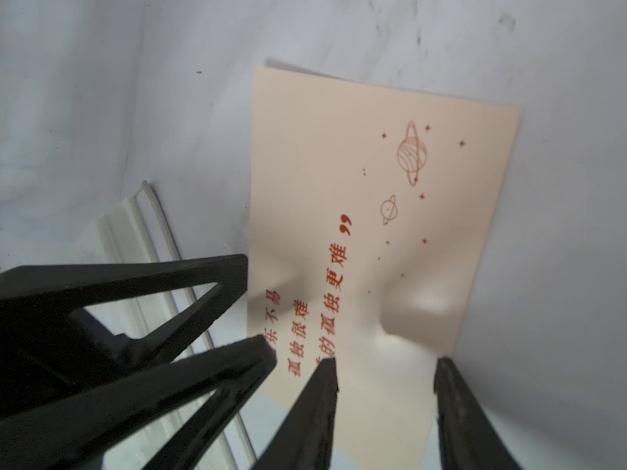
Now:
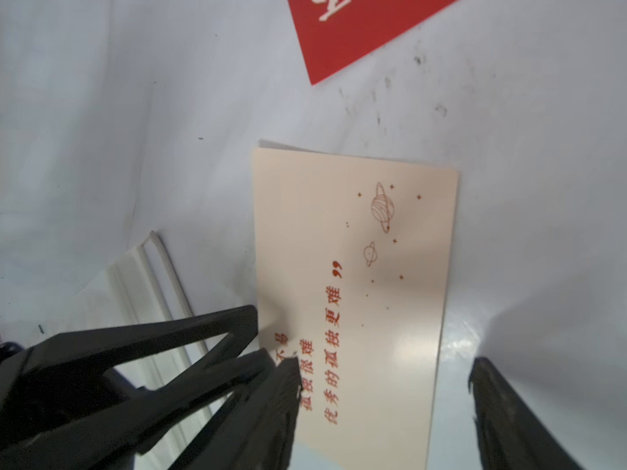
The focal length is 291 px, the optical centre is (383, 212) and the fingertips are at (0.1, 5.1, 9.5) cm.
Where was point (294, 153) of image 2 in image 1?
[307, 77]
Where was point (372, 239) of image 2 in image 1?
[394, 193]
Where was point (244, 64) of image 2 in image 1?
out of view
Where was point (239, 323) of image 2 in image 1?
[228, 273]
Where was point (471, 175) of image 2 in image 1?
[536, 115]
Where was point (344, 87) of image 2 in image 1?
out of view
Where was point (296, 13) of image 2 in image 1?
out of view
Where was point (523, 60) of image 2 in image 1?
out of view
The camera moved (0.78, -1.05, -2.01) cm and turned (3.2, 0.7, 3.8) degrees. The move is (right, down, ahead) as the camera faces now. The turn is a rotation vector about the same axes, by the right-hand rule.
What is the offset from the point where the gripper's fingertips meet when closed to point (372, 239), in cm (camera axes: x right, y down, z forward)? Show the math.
Match in image 1: (394, 193)
Lens distortion: small, but non-square pixels can throw off triangulation
Depth ≈ 11.7 cm
Right of the camera = (x − centre x) × depth ÷ focal length = (372 − 383) × 11.7 ÷ 291 = -0.4 cm
Down from the camera = (y − centre y) × depth ÷ focal length = (239 − 212) × 11.7 ÷ 291 = 1.1 cm
Offset = (right, down, depth) − fingertips = (-0.4, 1.1, 11.7) − (0.1, 5.1, 9.5) = (-0.5, -4.0, 2.2) cm
If I closed now, would that point be between the fingertips? no
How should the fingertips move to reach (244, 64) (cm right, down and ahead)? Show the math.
Match in image 1: out of view, so can't triangulate
Depth ≈ 13.1 cm
Right of the camera ≈ -6.2 cm
Down from the camera ≈ -6.2 cm
Offset = (right, down, depth) − fingertips = (-6.2, -6.2, 13.1) − (0.1, 5.1, 9.5) = (-6.3, -11.3, 3.6) cm
If I closed now, would that point be between the fingertips? no
